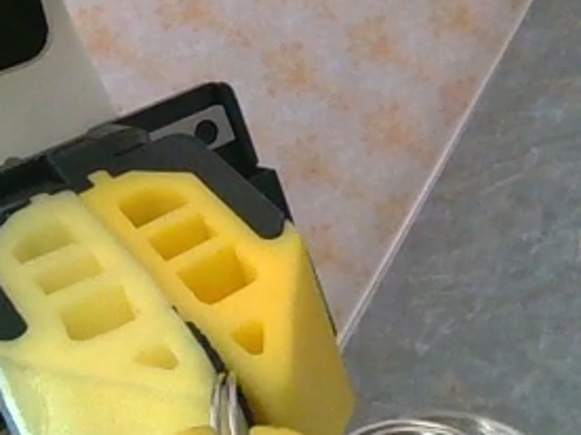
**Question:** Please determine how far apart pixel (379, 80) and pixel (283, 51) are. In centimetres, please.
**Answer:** roughly 10.9 cm

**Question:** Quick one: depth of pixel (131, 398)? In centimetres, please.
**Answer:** roughly 10.5 cm

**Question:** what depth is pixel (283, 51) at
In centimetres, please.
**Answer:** roughly 81.2 cm

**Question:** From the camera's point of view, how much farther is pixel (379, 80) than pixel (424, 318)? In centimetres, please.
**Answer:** roughly 15.7 cm

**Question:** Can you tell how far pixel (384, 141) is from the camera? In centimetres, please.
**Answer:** roughly 86.3 cm

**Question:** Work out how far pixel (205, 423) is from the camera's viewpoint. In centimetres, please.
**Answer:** roughly 10.3 cm

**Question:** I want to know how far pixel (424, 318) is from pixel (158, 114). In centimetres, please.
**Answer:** roughly 53.6 cm

